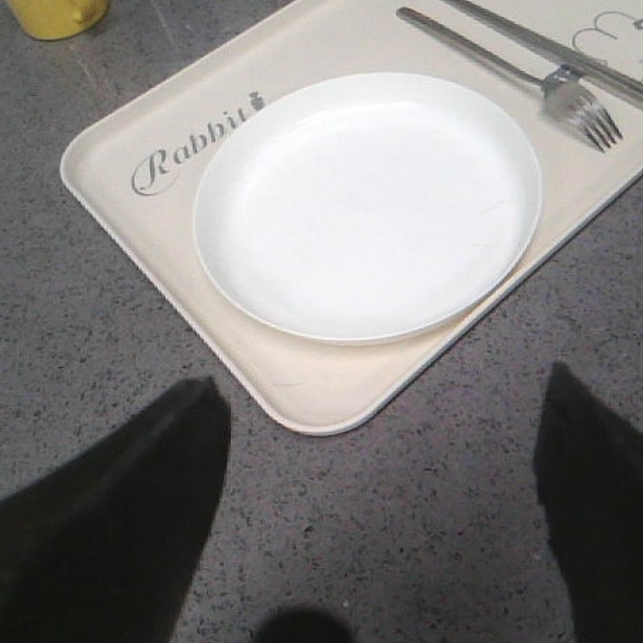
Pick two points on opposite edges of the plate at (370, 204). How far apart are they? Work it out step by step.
True size ≈ 18.2 cm
Opposite edges: (194, 208), (540, 208)
Apparent size = 540 − 194 = 346 px
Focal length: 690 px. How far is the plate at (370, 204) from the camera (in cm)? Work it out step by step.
Distance from the camera = focal length × true size ÷ apparent size = 690 × 18.2 ÷ 346 = 36.3 cm
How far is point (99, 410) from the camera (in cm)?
33.2
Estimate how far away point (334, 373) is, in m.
0.326
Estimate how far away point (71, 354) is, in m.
0.353
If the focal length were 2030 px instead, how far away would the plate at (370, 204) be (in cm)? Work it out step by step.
Distance from the camera = focal length × true size ÷ apparent size = 2030 × 18.2 ÷ 346 = 106.8 cm
